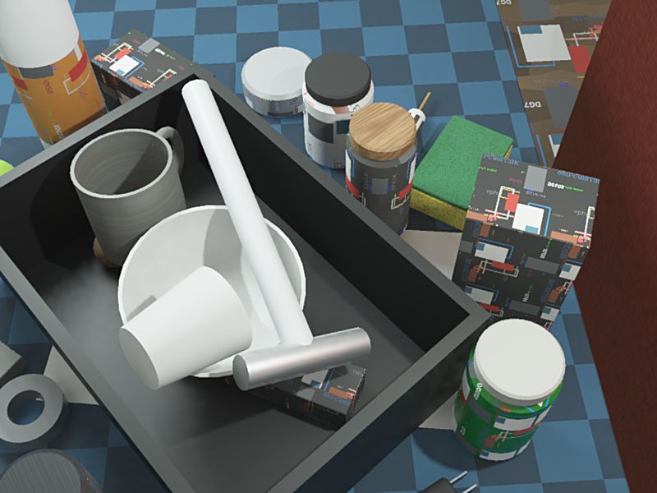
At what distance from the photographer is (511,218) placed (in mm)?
575

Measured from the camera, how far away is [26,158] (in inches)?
32.95

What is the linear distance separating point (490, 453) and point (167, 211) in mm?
341

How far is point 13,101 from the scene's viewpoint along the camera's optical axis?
885mm

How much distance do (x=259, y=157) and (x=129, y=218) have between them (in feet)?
0.481

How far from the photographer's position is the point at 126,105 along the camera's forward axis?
712mm

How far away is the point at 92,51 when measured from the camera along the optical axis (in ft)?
3.054

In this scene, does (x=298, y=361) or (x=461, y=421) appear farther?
(x=461, y=421)

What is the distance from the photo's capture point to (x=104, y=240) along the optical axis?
2.220ft

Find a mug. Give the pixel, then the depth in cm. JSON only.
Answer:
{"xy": [126, 173], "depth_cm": 71.7}

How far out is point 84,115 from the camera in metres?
0.769

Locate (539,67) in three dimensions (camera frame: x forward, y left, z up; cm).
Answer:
(180.8, -50.0, 42.4)

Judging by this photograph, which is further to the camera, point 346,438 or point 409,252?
point 409,252

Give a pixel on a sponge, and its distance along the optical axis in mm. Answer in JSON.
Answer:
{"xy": [454, 169], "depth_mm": 771}

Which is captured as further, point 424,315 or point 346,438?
point 424,315

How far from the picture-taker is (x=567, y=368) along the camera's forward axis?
690 millimetres

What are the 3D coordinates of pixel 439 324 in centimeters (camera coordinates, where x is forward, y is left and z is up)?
(63.7, -9.3, -6.5)

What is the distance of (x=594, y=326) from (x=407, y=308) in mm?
639

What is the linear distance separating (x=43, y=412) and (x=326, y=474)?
0.871 ft
